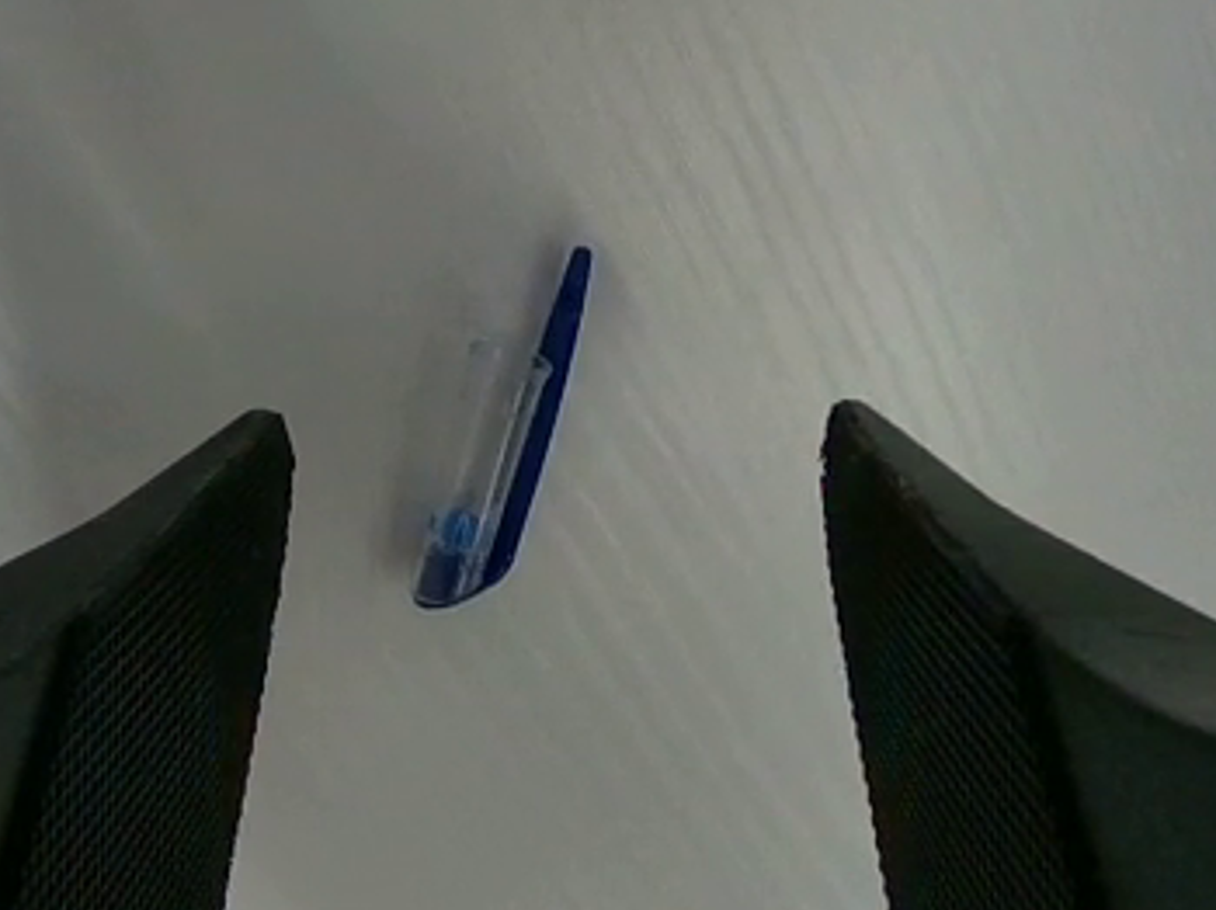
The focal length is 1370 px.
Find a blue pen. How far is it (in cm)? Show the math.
Pixel: (515, 401)
Endpoints: (462, 417), (550, 437)
Size in pixels = √((550 − 462)² + (437 − 417)²) = 90 px
True size ≈ 1.2 cm
Distance = focal length × true size / size in pixels = 1370 × 1.2 / 90 = 18.3 cm
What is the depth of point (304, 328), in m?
0.170
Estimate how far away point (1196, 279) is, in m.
0.198
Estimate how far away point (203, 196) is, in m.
0.163
